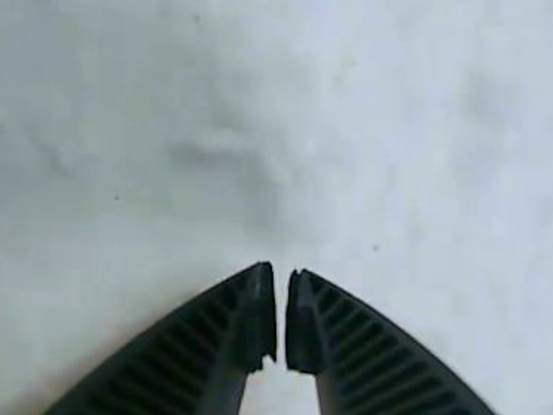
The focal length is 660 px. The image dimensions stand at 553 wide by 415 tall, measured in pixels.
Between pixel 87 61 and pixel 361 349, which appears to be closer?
pixel 361 349

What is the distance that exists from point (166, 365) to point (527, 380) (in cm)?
8.1

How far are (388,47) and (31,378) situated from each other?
0.104 m

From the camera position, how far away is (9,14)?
125mm

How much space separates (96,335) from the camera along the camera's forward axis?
145 mm

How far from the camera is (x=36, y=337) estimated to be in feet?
0.481

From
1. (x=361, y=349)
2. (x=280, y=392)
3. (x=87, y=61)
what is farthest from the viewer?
(x=280, y=392)

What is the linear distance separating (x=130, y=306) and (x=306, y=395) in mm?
42

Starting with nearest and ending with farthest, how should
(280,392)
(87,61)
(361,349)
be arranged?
(361,349)
(87,61)
(280,392)

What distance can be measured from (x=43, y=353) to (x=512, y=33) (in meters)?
0.116

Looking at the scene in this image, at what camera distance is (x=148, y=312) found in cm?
14.3

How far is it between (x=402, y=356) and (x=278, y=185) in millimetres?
45

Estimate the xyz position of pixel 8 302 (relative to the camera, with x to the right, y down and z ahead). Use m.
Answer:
(-0.056, 0.020, 0.144)

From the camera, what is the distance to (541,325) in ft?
0.445

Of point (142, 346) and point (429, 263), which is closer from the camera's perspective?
point (142, 346)

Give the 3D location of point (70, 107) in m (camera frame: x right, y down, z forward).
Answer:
(-0.039, -0.019, 0.129)

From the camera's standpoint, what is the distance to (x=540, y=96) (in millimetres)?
121

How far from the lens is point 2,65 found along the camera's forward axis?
0.420ft

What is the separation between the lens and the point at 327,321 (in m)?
0.111

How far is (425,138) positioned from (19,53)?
78 mm

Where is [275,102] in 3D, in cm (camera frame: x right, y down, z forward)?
(0.0, -2.0, 12.6)

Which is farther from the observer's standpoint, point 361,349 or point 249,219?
point 249,219

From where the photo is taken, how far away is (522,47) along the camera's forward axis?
0.119m
